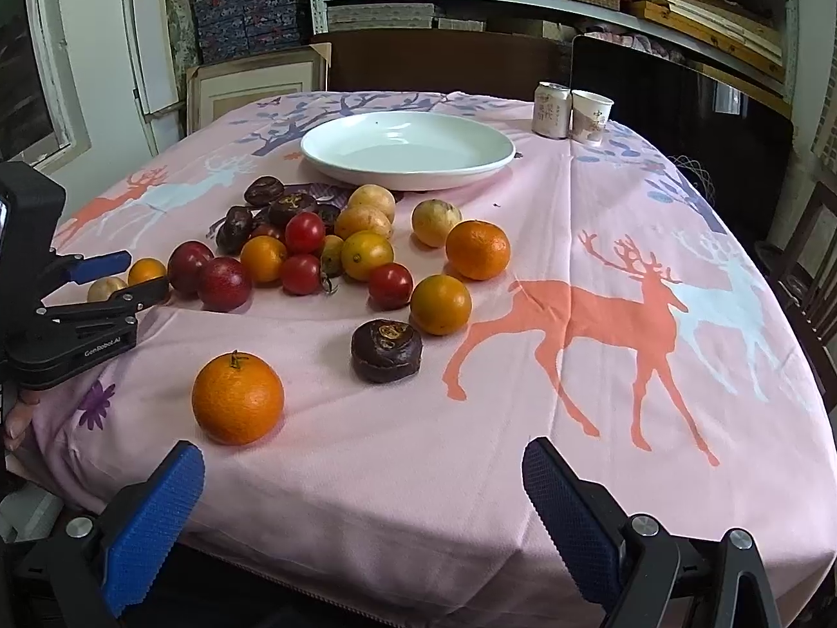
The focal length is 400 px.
> please estimate depth for the dark fruit seen at (386, 347)
Measure in cm. Tell me briefly.
Close to 21.1 centimetres.
> How much is the width of the dark fruit seen at (386, 347) in cm? Tell me briefly.
3.9 centimetres, roughly.
> How far is the large orange mandarin seen at (235, 393) from where the picture was taken in cm? Tell me briefly.
Roughly 16.8 centimetres from the viewpoint.
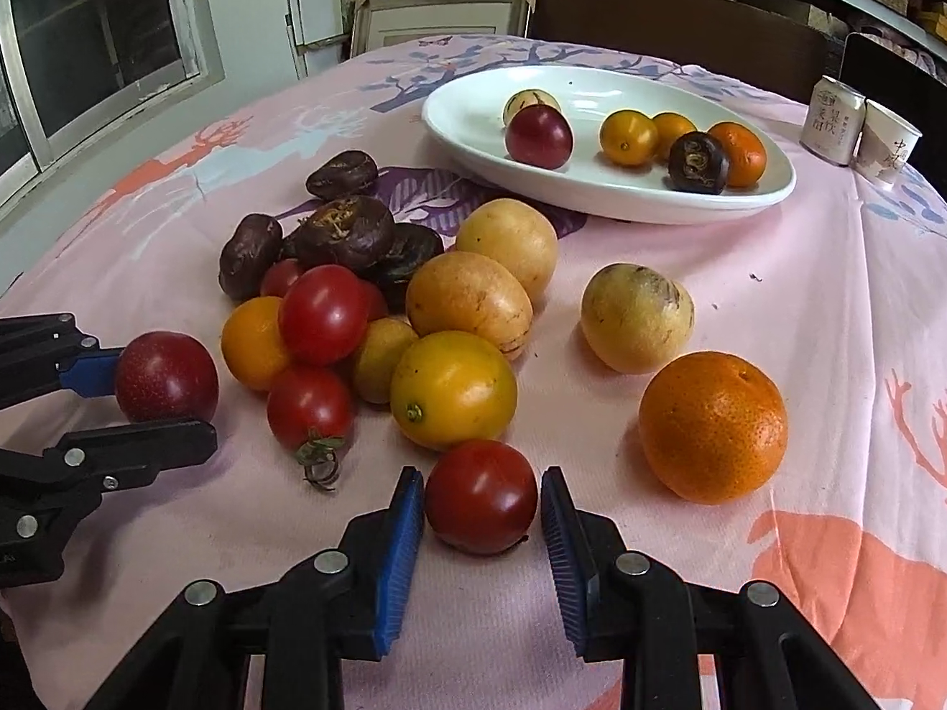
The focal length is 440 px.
> please estimate depth for the white plate
Measure in cm. Tell me briefly.
Close to 28.9 centimetres.
> How much is the width of the red tomato seen at (482, 486) in cm? Tell me briefly.
2.9 centimetres, roughly.
> How far is the red tomato seen at (482, 486) from where the picture was taken in cm? Tell me briefly.
Roughly 10.8 centimetres from the viewpoint.
